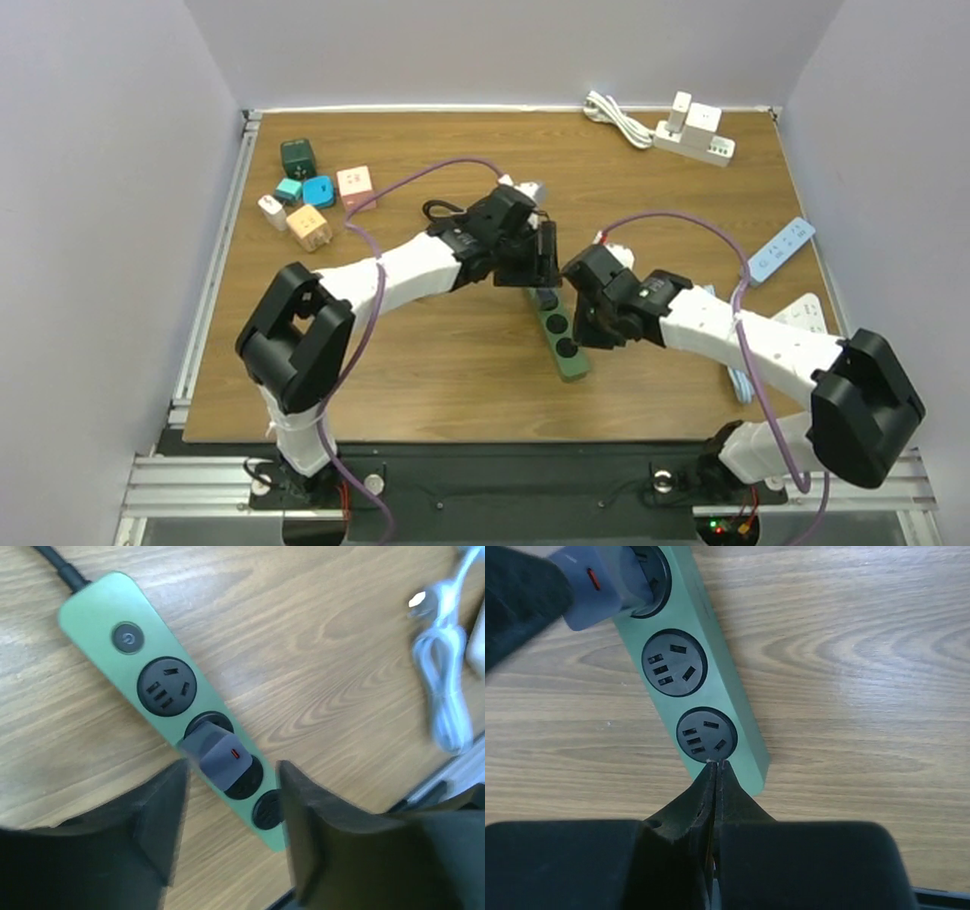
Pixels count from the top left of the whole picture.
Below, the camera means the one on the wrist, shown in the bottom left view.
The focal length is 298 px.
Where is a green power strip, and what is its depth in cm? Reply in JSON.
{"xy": [92, 613], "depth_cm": 15.2}
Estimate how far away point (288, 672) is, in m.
0.261
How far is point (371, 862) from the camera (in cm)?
4.9
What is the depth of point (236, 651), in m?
0.231
